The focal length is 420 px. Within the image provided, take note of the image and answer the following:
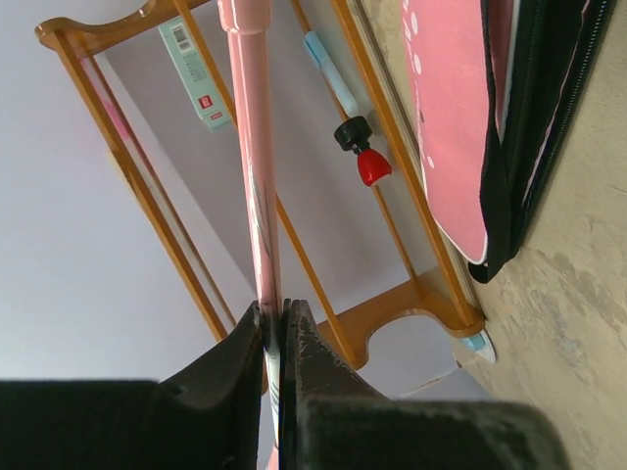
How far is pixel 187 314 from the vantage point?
0.634 meters

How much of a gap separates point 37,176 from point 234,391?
60.7cm

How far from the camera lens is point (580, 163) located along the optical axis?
0.719 ft

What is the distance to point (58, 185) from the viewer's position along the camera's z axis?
562 millimetres

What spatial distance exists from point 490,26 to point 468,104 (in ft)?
0.133

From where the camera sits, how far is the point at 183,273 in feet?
1.614

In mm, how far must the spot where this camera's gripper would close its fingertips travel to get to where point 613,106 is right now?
167

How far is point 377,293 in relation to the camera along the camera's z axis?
0.652m

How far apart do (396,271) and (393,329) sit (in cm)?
11.5

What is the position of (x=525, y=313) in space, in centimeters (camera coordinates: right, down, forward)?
(18.4, 6.8, 36.6)

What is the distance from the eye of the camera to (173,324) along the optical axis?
63.3 centimetres

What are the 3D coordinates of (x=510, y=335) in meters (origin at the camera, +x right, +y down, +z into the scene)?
(0.197, 0.100, 0.421)

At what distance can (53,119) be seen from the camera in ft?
1.791

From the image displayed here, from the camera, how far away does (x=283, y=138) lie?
581 millimetres

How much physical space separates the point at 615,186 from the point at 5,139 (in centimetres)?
65.1

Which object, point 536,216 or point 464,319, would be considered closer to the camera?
point 536,216

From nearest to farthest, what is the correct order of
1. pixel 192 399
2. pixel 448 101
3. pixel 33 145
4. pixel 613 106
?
pixel 192 399
pixel 613 106
pixel 448 101
pixel 33 145

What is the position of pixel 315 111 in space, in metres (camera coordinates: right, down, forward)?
(0.003, -0.171, 0.582)

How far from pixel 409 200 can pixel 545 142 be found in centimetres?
28.6

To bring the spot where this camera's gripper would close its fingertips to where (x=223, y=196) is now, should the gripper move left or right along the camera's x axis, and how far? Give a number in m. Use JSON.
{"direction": "left", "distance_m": 0.116}

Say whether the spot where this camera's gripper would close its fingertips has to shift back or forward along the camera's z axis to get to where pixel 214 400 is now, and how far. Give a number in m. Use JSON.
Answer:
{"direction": "back", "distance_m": 0.079}

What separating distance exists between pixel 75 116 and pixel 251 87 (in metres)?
0.581

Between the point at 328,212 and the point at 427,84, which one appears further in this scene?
the point at 328,212

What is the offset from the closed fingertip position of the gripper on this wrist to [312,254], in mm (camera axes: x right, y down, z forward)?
(8, 2, 474)

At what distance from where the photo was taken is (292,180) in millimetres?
596

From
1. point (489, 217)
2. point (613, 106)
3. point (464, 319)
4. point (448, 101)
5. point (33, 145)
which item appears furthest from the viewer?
point (33, 145)

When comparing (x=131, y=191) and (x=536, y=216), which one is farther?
(x=131, y=191)
